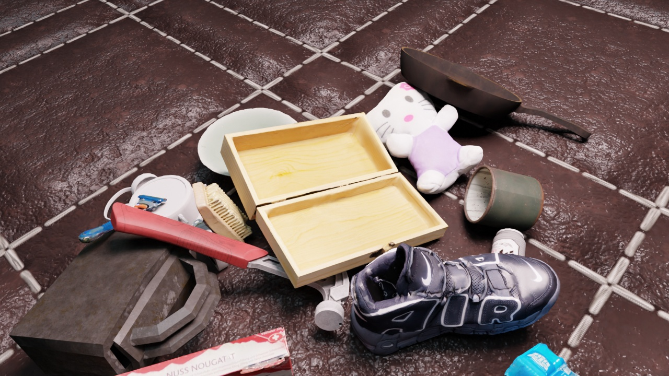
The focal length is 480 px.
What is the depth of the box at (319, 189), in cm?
69.7
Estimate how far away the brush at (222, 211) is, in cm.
68.8
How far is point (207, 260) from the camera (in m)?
0.678
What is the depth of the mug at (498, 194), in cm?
70.2
